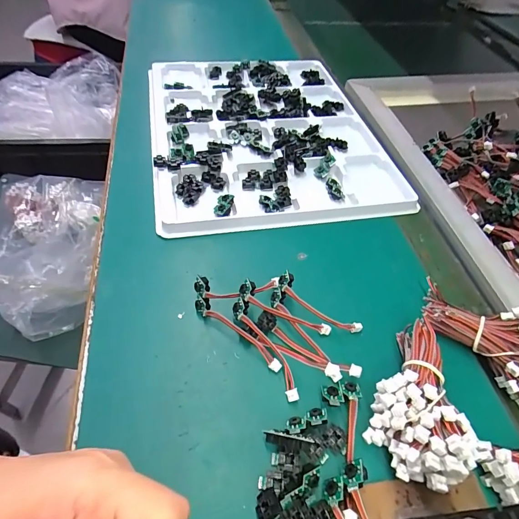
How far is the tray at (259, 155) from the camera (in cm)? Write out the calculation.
Edge pixels: (154, 211), (418, 197)
Physical size ≈ 35.1 cm
Apparent size = √((418 - 154)² + (211 - 197)²) = 264 px
Focal length ≈ 350 px
Distance = focal length · physical size / apparent size = 350 · 35.1 / 264 = 46.5 cm
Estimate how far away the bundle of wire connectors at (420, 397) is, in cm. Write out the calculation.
Edge pixels: (396, 335), (461, 482)
Physical size ≈ 11.1 cm
Apparent size = √((461 - 396)² + (482 - 335)²) = 161 px
Distance = focal length · physical size / apparent size = 350 · 11.1 / 161 = 24.1 cm
